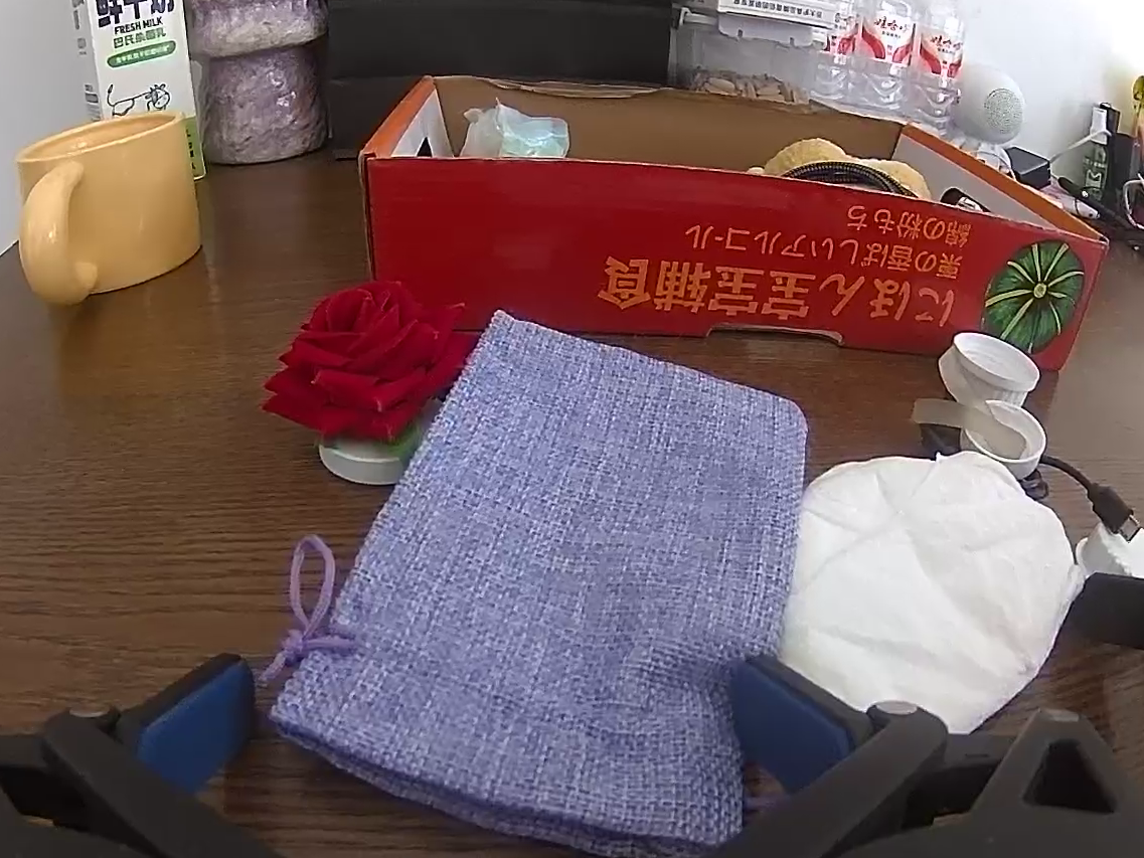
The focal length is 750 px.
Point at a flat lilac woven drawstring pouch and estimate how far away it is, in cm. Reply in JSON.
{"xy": [551, 567], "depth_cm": 16.7}
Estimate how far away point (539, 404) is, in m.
0.20
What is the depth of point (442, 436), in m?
0.19
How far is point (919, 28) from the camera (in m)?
0.52
